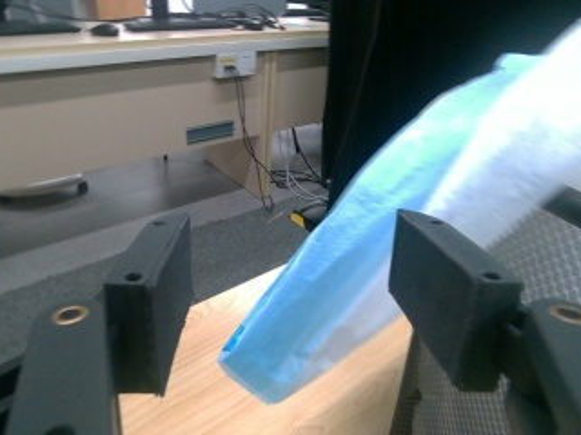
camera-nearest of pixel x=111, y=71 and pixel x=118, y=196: Pixel x=111, y=71
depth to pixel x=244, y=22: 1.61 m
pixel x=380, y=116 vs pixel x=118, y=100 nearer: Pixel x=118, y=100
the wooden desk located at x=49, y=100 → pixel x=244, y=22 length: 0.85 m
